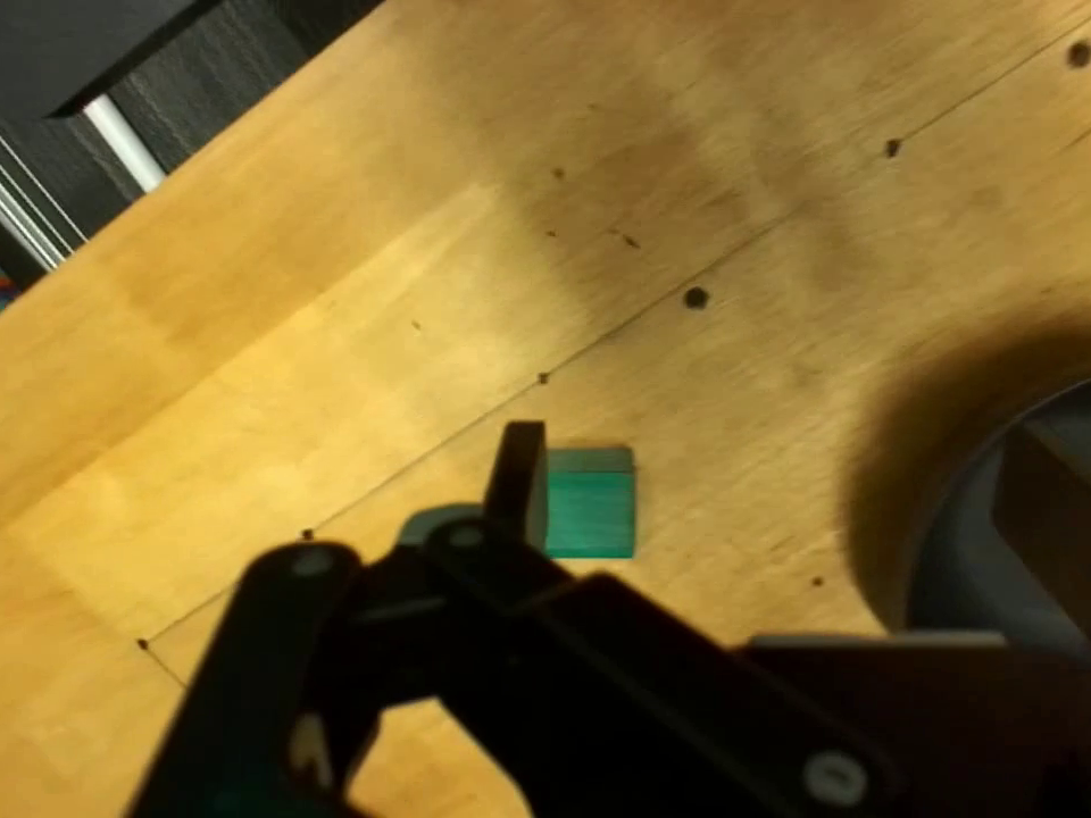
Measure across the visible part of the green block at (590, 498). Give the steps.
Actual size ≈ 4.7 cm
Edges: (590, 449), (590, 557)
Size in pixels = 557 - 449 = 108 px
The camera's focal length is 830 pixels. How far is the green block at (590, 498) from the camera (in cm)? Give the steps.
Depth = focal length · actual size / size in pixels = 830 · 4.7 / 108 = 36.1 cm
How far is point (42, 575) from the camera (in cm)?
39.9
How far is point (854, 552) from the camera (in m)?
0.371
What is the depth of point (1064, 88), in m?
0.311
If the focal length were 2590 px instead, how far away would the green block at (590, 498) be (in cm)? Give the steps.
Depth = focal length · actual size / size in pixels = 2590 · 4.7 / 108 = 112.7 cm
